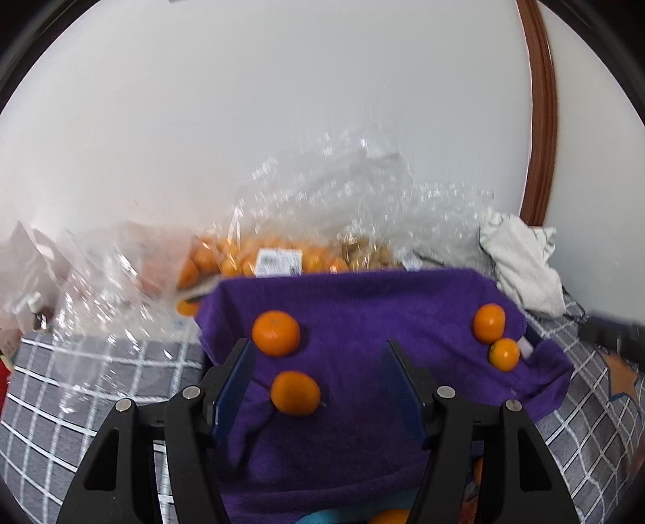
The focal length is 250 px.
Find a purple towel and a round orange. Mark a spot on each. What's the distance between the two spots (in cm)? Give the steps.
Purple towel: pixel (281, 468), depth ~ 12.1 cm
Round orange: pixel (276, 330), depth ~ 19.6 cm
Difference in the image plane ~ 7.8 cm
Depth difference = 19.6 - 12.1 = 7.5 cm
Distance = sqrt(difference in the image plane**2 + depth difference**2) = sqrt(7.8**2 + 7.5**2) = 10.8 cm
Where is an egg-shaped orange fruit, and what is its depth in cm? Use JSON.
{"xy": [294, 390], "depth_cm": 15.0}
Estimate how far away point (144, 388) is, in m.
0.153
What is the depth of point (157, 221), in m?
0.337
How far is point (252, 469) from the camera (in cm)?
11.7
